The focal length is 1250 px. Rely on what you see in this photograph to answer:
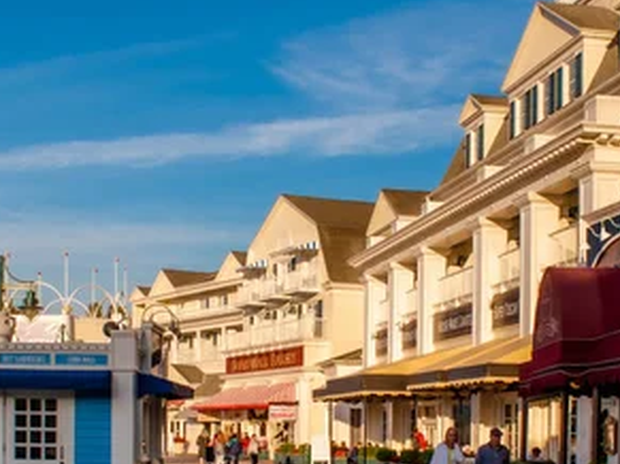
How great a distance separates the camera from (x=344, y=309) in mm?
58942

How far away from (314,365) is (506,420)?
22.0 m

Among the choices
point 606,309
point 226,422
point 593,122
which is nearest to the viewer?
point 606,309

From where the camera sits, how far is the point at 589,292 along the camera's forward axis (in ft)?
63.5

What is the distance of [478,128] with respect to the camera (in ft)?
142

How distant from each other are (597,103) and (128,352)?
47.2 ft

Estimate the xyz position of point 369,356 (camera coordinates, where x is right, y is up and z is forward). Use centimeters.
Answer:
(244, -510, 5106)

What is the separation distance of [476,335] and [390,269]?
432 inches

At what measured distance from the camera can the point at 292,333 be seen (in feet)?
199

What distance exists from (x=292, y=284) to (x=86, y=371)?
134 feet

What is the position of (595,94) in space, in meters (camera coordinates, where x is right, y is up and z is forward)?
(7.25, 3.48, 32.03)

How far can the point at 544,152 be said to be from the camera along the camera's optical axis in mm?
31980

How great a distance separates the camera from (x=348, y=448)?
50032 millimetres

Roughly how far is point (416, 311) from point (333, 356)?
13124 millimetres

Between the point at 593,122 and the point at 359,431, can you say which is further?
the point at 359,431

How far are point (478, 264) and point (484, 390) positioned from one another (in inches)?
157

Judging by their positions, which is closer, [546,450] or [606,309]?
[606,309]

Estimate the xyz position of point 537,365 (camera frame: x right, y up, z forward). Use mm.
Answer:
(3893, -2272, 21261)

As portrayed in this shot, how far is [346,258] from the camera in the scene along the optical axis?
60023mm

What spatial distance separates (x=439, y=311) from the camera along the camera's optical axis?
139 ft

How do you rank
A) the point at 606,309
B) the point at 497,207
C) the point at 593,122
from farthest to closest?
the point at 497,207 → the point at 593,122 → the point at 606,309

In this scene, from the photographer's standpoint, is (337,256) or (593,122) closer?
(593,122)

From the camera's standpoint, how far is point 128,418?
20740 millimetres
